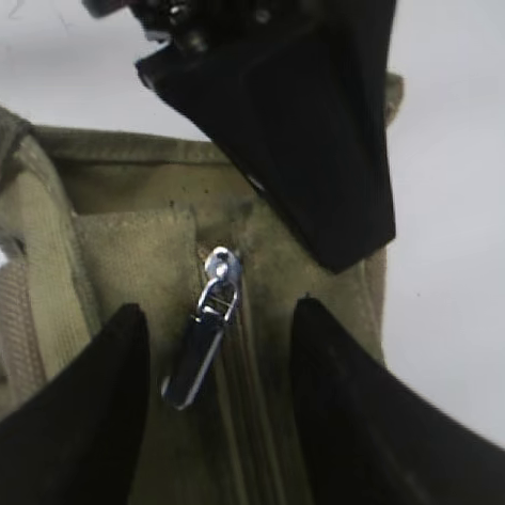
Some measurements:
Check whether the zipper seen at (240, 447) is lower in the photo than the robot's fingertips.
Yes
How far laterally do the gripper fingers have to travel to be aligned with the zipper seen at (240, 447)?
Right by 4 mm
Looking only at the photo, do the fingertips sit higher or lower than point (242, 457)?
Higher
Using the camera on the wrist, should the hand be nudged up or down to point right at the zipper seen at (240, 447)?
Down
